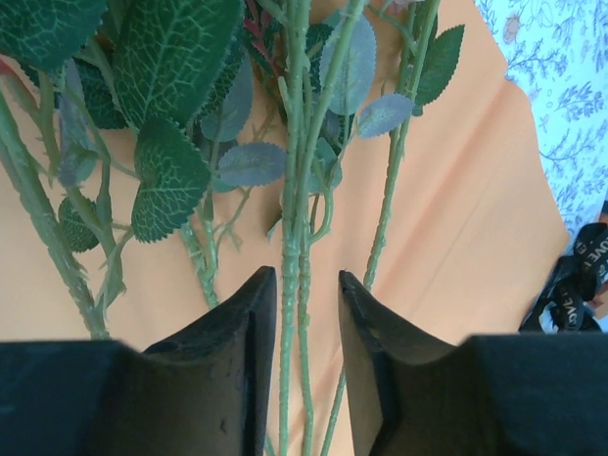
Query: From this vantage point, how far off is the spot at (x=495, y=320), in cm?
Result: 40.6 cm
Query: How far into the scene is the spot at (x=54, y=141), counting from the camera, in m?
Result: 0.110 m
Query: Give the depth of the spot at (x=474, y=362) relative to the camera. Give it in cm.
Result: 3.5 cm
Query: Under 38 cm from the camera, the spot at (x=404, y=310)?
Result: Yes
